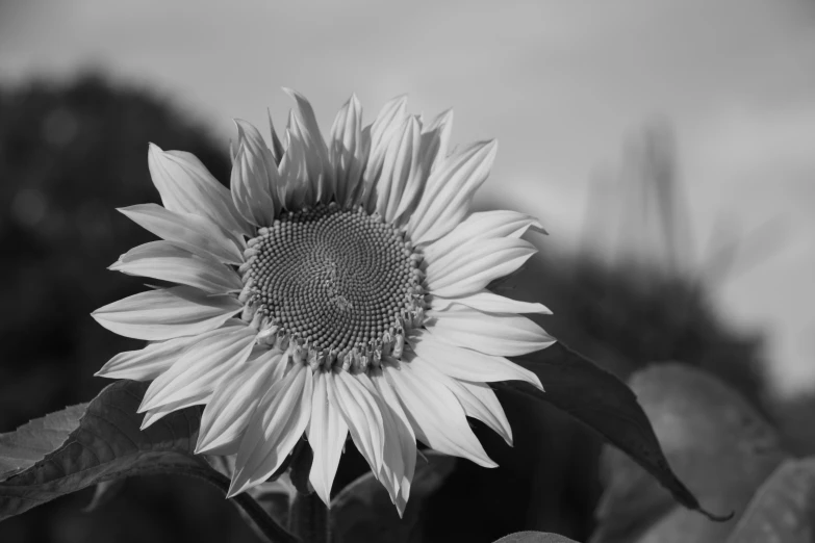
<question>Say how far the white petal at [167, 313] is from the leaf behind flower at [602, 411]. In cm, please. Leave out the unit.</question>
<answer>15.2</answer>
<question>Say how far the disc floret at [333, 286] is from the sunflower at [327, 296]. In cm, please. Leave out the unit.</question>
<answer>0.6</answer>
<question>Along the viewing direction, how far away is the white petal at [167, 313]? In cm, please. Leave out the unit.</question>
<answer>38.2</answer>
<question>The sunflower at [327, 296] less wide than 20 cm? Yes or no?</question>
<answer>yes</answer>
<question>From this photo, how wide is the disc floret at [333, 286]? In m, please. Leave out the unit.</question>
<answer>0.065</answer>
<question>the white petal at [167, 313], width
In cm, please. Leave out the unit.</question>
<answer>1.6</answer>
